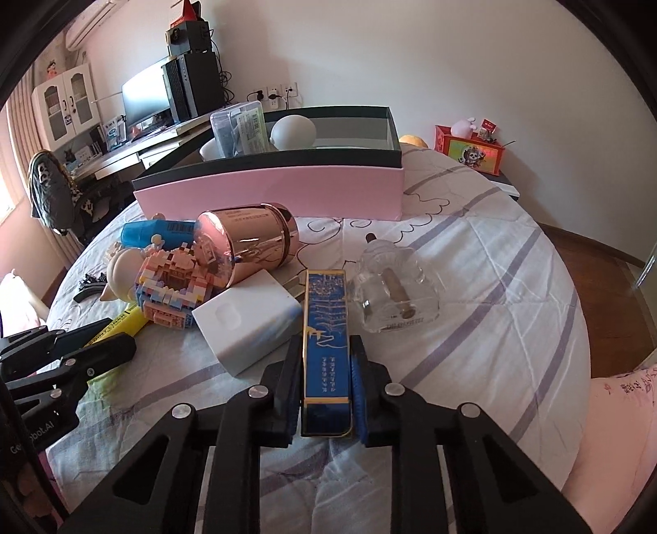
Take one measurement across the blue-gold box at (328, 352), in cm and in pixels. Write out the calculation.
Real size ~ 1.8 cm
Endpoints: (303, 352), (349, 353)
Size in the image = sqrt((349 - 303)**2 + (353 - 352)**2) = 46 px
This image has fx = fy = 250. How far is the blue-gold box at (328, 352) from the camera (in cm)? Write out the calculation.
Distance from the camera = focal length * real size / size in the image = 250 * 1.8 / 46 = 9.8 cm
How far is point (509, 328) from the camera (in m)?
0.114
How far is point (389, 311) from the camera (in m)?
0.131
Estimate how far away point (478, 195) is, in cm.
21.1
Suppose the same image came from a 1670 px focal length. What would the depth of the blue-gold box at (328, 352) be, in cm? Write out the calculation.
Distance from the camera = focal length * real size / size in the image = 1670 * 1.8 / 46 = 65.3 cm
